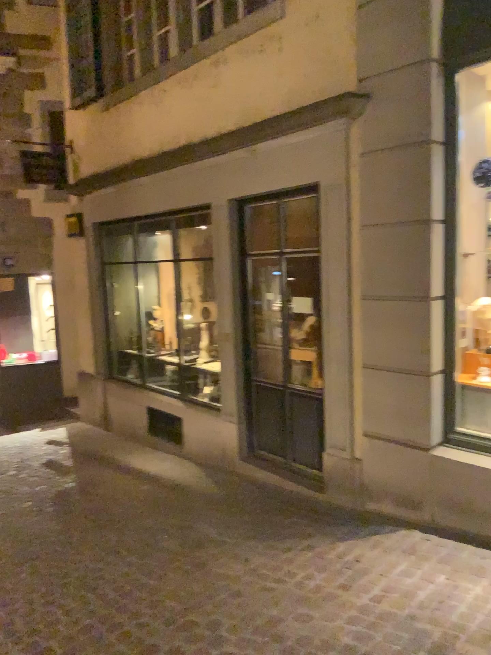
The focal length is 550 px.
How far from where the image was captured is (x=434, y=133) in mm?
3307

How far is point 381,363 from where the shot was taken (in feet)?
12.2

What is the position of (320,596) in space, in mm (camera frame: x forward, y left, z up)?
(2854, -393, -1440)

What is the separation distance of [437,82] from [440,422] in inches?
82.8

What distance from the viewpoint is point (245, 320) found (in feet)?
15.9

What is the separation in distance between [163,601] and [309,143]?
3.11m

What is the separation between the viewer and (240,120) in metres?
4.54

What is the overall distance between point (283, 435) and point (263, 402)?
1.14ft

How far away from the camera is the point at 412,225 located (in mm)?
3449

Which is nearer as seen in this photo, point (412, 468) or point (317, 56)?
point (412, 468)

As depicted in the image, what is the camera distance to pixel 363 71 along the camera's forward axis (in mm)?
3590

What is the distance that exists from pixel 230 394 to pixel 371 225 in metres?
2.08

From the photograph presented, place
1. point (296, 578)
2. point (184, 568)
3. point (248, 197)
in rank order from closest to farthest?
point (296, 578), point (184, 568), point (248, 197)

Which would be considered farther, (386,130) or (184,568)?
(386,130)

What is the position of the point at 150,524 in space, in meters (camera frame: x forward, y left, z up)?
(3.98, 0.68, -1.49)

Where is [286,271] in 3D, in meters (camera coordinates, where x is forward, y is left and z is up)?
(4.43, -0.34, 0.40)

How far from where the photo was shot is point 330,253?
3914 millimetres

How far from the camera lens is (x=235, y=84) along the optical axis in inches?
181

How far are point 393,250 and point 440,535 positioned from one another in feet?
5.95

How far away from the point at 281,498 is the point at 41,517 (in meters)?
1.91

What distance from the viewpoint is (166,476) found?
4984 millimetres

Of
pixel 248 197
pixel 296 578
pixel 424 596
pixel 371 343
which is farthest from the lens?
pixel 248 197

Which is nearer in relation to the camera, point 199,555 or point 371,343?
point 199,555
